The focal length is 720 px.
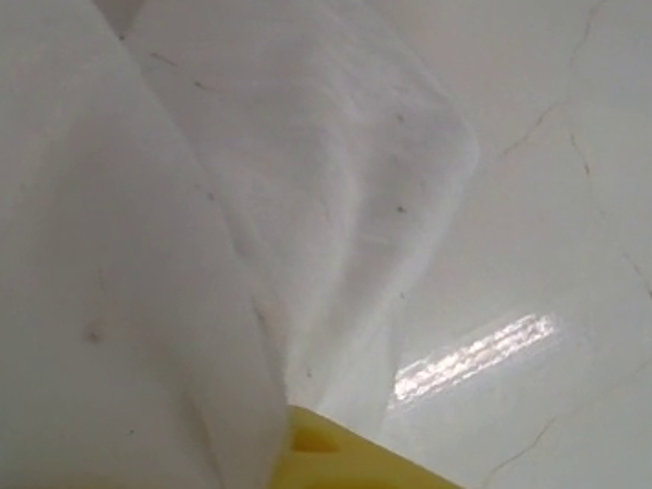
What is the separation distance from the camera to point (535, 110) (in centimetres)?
35.6

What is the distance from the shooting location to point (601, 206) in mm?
372

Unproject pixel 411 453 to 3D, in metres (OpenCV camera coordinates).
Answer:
(0.039, 0.098, 0.359)

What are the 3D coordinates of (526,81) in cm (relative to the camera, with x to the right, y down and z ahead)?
(9.5, -7.8, 35.3)

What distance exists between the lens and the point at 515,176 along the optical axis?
0.357 meters

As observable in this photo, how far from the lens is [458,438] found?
36.5 cm

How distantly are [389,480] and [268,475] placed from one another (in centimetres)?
1.2

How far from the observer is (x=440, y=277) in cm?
35.2

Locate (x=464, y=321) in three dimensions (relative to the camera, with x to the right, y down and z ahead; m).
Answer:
(0.064, 0.036, 0.359)

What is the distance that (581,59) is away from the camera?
0.360 m

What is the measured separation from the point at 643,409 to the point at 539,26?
0.199 m

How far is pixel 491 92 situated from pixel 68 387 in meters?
0.306

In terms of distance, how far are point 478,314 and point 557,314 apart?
0.042m

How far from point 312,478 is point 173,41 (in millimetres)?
248

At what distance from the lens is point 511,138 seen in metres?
0.354

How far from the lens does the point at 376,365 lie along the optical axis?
0.337 metres

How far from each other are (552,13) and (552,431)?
203mm

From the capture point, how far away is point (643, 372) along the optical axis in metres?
0.390
